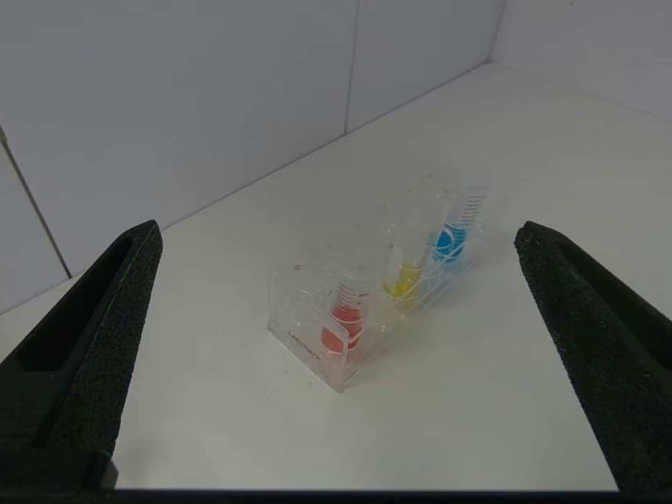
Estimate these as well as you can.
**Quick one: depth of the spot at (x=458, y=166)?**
Its depth is about 24.0 inches.

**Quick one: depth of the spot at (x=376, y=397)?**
Its depth is about 14.5 inches.

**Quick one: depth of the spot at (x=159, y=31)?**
Its depth is about 14.4 inches.

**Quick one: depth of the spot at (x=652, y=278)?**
Its depth is about 19.2 inches.

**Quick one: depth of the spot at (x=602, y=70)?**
Its depth is about 30.0 inches.

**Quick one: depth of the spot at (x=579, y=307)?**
Its depth is about 3.8 inches.

